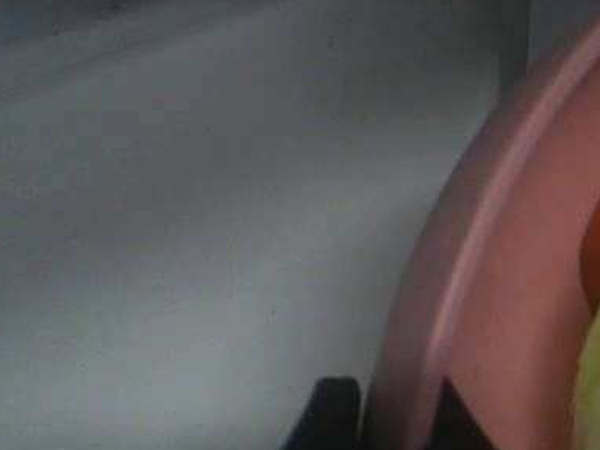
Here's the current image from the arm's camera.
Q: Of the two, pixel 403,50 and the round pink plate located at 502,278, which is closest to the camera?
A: the round pink plate located at 502,278
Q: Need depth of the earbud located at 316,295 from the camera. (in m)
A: I can't tell, because I don't see any earbud.
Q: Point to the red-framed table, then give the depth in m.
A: This photo doesn't show any red-framed table.
